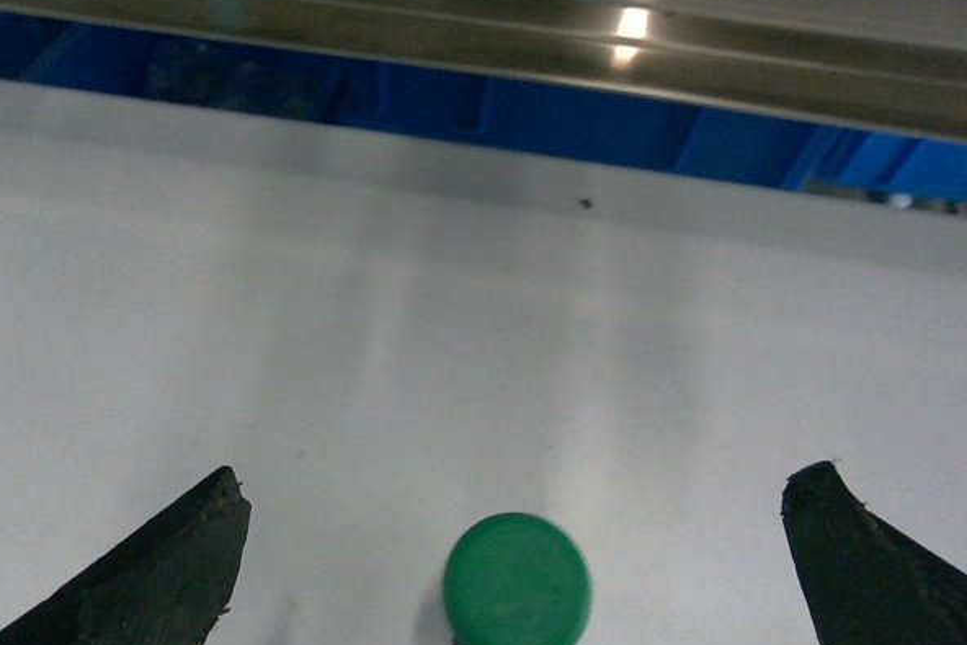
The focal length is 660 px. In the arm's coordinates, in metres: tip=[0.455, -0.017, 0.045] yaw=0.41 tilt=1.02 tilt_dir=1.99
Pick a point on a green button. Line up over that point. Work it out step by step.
Green button: pixel (518, 591)
Where the gripper would land: (499, 567)
Gap right in the picture ≈ 0.005 m
Gap up in the picture ≈ -0.006 m
Picture right, in the arm's axes = (cos(yaw), sin(yaw)) = (cos(0.41), sin(0.41)) = (0.917, 0.399)
Picture up, in the arm's axes = (-sin(yaw), cos(yaw)) = (-0.399, 0.917)
Move = gap right * picture right + gap up * picture up = 0.005 * (0.917, 0.399) + (-0.006) * (-0.399, 0.917) = (0.007, -0.004) m
New position = tip + move = (0.455, -0.017) + (0.007, -0.004) = (0.462, -0.021) m
Length of the move = sqrt(0.007^2 + (-0.004)^2) = 0.008 m
Lined up before the move (within 0.02 m)? 0.008 < 0.02, so yes
